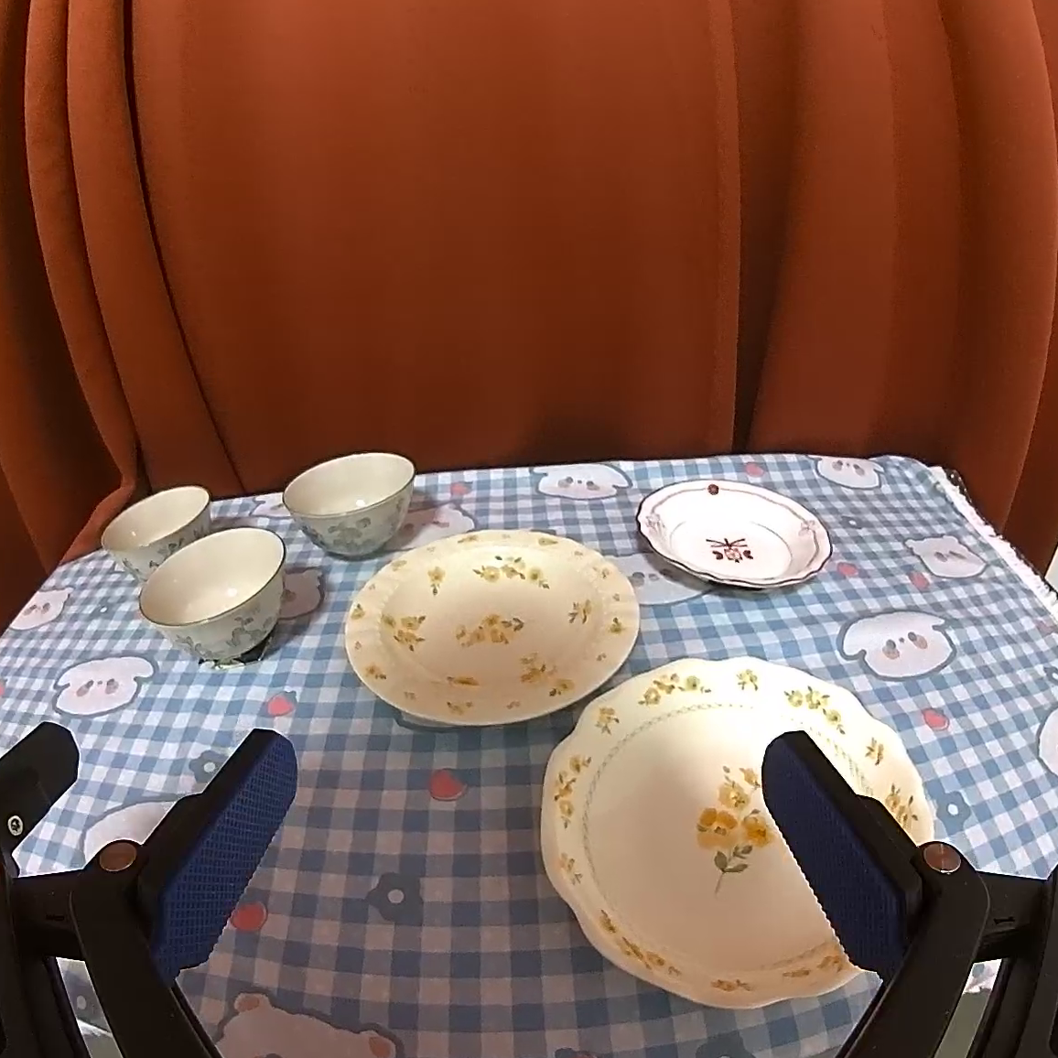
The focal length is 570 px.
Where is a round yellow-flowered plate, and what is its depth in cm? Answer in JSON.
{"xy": [491, 625], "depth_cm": 42.3}
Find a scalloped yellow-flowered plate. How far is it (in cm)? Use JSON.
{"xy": [724, 810], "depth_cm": 28.2}
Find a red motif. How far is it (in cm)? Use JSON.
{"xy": [733, 546], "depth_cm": 49.4}
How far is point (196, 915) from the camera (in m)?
0.06
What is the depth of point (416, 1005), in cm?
20.7
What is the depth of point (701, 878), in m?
0.25
